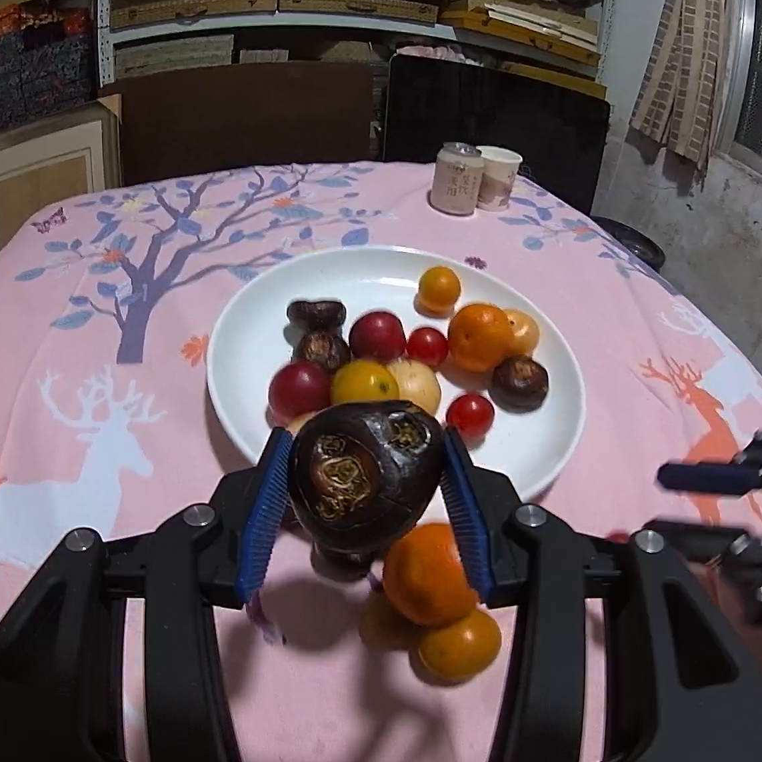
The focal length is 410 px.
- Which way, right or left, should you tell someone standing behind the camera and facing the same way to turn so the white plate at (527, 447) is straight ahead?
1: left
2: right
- 2
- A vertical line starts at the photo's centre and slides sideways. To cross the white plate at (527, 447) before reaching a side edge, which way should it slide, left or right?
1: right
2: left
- 1
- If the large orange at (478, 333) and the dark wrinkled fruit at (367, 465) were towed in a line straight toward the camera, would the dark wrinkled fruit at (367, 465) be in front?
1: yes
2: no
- 1
